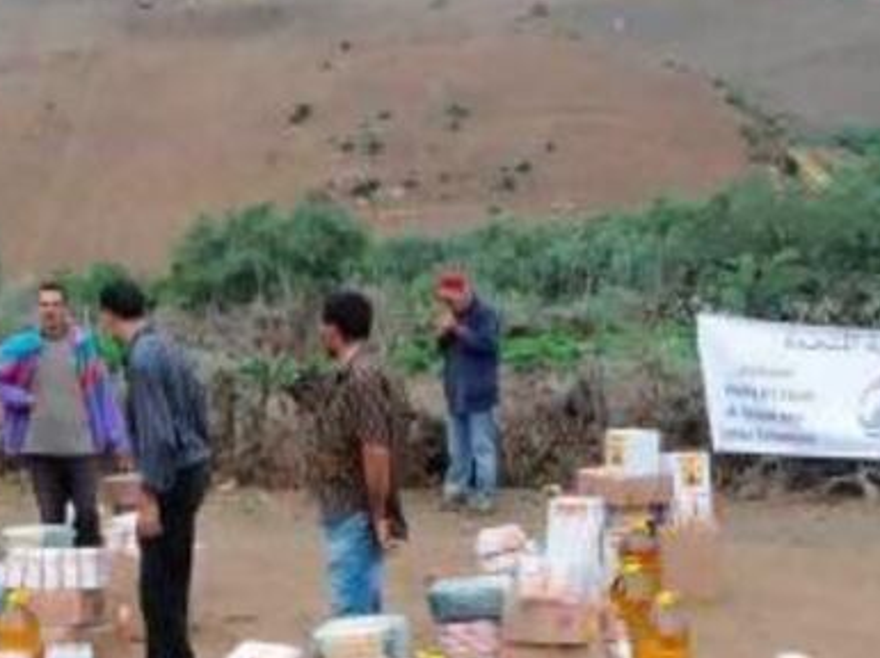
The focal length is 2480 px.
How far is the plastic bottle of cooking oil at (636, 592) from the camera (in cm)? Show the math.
Opposite edges: (646, 560), (627, 634)
Physical span ≈ 33.2 cm
Span in the image = sqrt((646 - 627)^2 + (634 - 560)^2) = 76 px
Depth = focal length * physical span / span in the image = 2480 * 33.2 / 76 = 1083.4 cm
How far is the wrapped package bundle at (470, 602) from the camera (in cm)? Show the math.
Opposite edges: (426, 600), (506, 597)
Physical span ≈ 30.9 cm
Span in the image = sqrt((506 - 426)^2 + (600 - 597)^2) = 80 px
Depth = focal length * physical span / span in the image = 2480 * 30.9 / 80 = 957.9 cm
